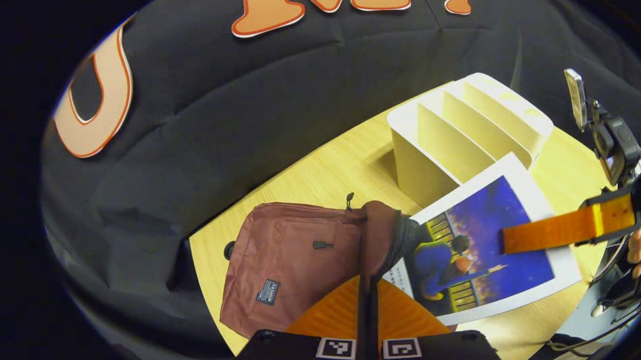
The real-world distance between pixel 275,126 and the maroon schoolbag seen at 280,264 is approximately 311 millimetres.
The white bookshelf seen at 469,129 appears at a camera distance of 361 millimetres.
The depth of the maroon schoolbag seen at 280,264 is 322 millimetres.
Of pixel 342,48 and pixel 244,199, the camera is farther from pixel 244,199.
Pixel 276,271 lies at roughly 316 millimetres from the camera.
